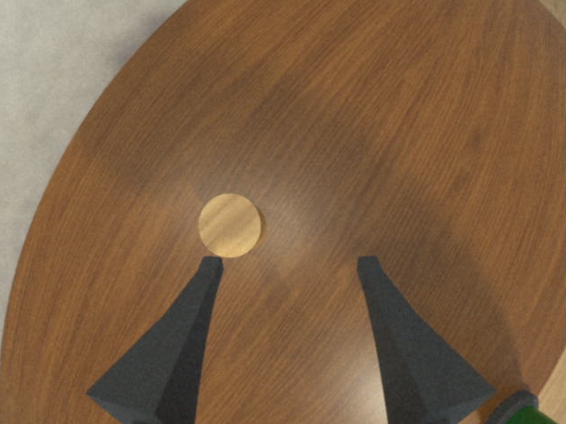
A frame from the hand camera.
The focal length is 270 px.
Could you tell me how far apart the spot at (189, 114) and the cylinder seen at (232, 225) really are, in centimeters? Just the number.
Answer: 11.6
Could you tell me how far apart the spot at (365, 136) and the spot at (503, 23) really are, in centimeters? Just the number.
Answer: 29.6
Could you tell me how far apart the spot at (83, 100) and the spot at (19, 73) really are, in centimeters? Just the number.
Answer: 19.3
Could you tell me how far apart the spot at (86, 215) and the spot at (199, 206) really are, in centimeters? Just the number.
Answer: 11.0
